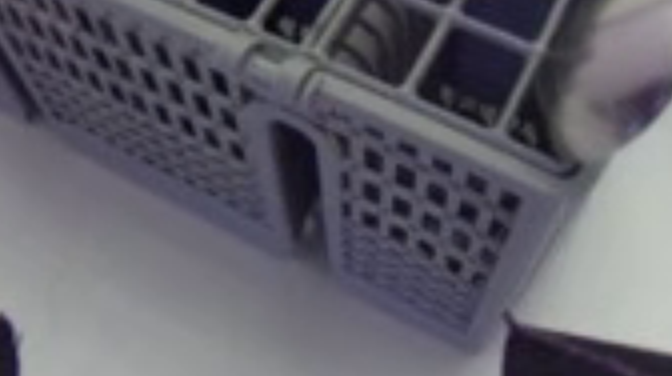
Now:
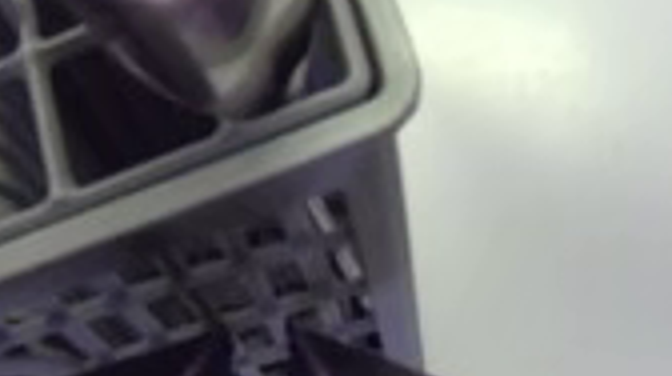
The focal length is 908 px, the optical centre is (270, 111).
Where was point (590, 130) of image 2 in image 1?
out of view
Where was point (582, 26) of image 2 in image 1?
out of view
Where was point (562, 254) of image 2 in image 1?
out of view
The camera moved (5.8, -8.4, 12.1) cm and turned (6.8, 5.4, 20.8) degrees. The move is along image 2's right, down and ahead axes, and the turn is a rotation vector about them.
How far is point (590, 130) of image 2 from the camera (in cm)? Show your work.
Same point in image 1: out of view, so can't triangulate
Estimated depth: about 20.8 cm
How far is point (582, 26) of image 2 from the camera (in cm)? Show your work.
Same point in image 1: out of view, so can't triangulate
Estimated depth: about 22.4 cm
